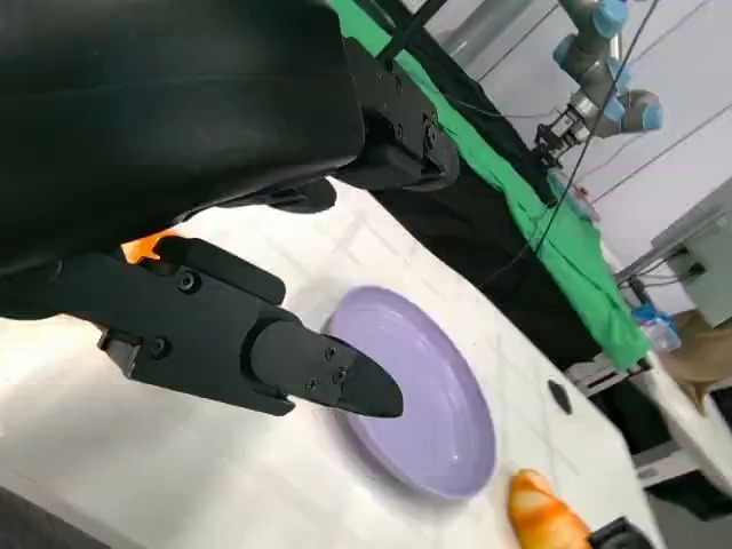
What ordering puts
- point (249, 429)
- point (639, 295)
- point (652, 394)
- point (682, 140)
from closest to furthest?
point (249, 429) < point (652, 394) < point (639, 295) < point (682, 140)

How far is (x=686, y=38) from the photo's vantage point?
1.743 meters

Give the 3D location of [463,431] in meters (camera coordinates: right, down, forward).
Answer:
(0.086, 0.147, 0.424)

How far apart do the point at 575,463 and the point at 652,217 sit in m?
1.825

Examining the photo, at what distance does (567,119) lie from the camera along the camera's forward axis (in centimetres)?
117.8

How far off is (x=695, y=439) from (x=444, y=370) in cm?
87.5

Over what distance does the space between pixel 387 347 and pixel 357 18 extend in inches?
34.77

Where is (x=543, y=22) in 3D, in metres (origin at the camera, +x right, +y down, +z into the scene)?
(0.751, -1.116, 1.951)

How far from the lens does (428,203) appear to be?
880mm

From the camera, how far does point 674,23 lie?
1.747 meters

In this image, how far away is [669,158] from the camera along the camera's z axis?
75.39 inches

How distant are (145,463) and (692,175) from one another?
2.306 m

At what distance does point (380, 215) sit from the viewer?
0.631m

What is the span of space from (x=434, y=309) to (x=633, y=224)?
1889 mm

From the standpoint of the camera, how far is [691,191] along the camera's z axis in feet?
6.329

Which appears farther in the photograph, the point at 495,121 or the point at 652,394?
the point at 495,121

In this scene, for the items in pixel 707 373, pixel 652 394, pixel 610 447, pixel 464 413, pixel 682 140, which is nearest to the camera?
pixel 464 413

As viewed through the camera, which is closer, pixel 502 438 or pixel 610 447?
pixel 502 438

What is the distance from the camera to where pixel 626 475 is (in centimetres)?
68.7

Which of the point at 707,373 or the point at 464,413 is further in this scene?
the point at 707,373

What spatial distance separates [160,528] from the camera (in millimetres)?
208

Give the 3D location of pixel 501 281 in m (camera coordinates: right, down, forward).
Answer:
(0.262, 0.012, 0.913)

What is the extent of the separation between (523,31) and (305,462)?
220.9 cm
